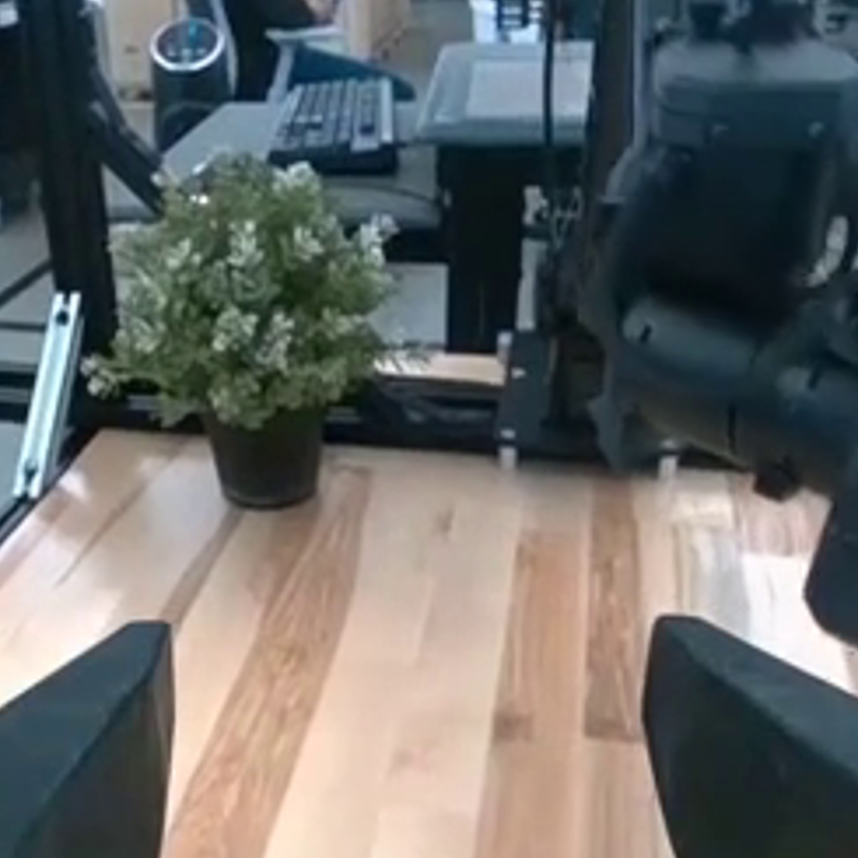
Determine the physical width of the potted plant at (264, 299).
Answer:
It's about 0.164 m across.
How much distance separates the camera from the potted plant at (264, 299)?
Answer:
Somewhere near 0.643 m.
